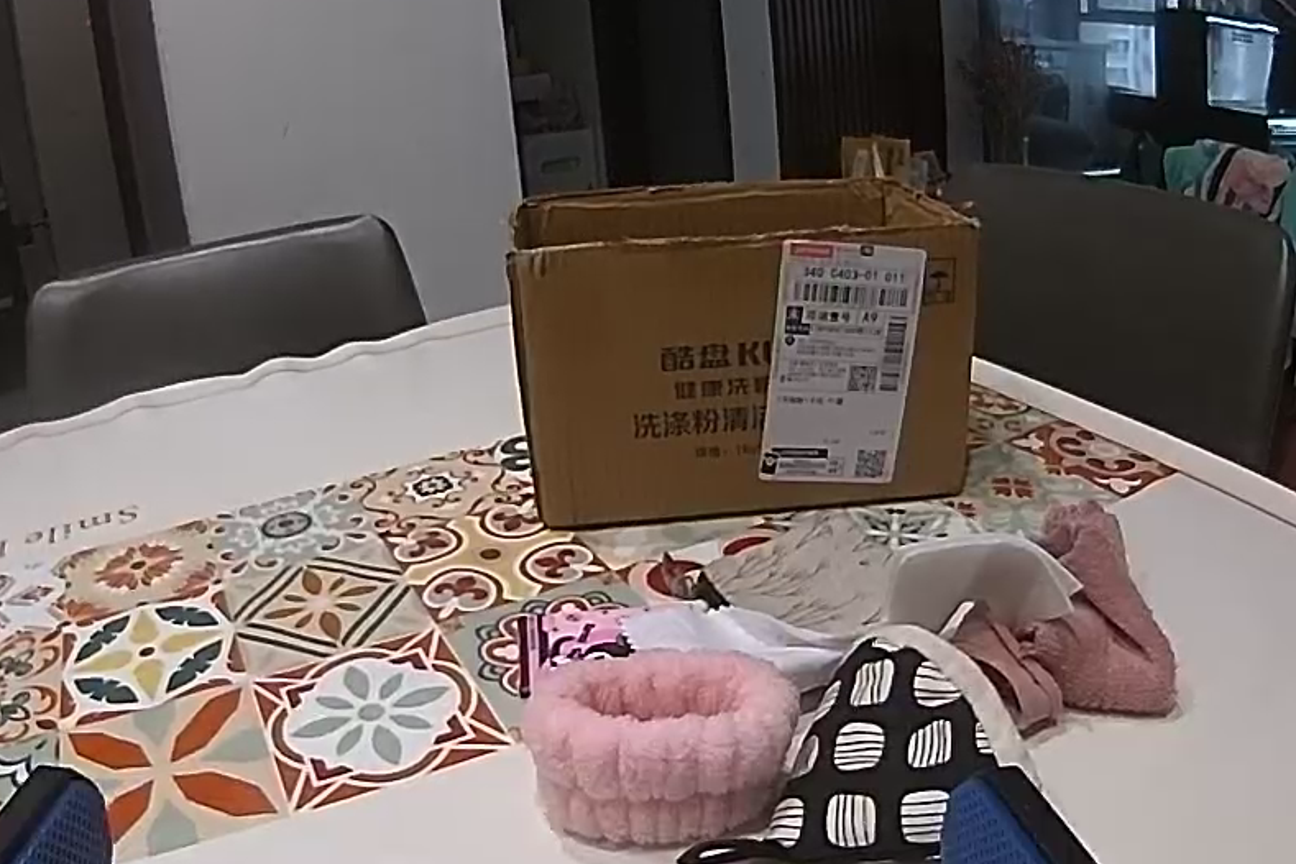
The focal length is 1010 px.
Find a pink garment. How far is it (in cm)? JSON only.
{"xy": [651, 746], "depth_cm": 30.0}
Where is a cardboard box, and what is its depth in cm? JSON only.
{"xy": [651, 293], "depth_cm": 47.2}
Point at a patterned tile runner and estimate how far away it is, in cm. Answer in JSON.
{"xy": [304, 649], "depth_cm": 45.8}
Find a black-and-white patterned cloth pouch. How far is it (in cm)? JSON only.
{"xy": [907, 723], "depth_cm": 30.1}
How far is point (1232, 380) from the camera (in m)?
0.564
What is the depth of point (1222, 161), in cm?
123.8
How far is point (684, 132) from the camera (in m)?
3.327
